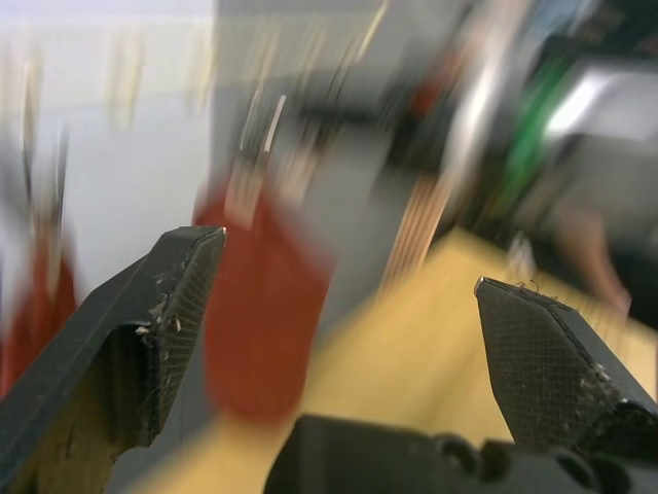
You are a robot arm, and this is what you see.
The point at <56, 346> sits 6.2 centimetres from the camera.
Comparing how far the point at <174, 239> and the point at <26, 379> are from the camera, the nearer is the point at <26, 379>.
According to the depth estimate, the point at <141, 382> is 6.5 centimetres from the camera.
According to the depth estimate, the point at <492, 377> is 9.8 centimetres from the camera.
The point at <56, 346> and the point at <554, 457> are 7.7 centimetres apart.
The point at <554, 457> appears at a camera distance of 5.7 centimetres.
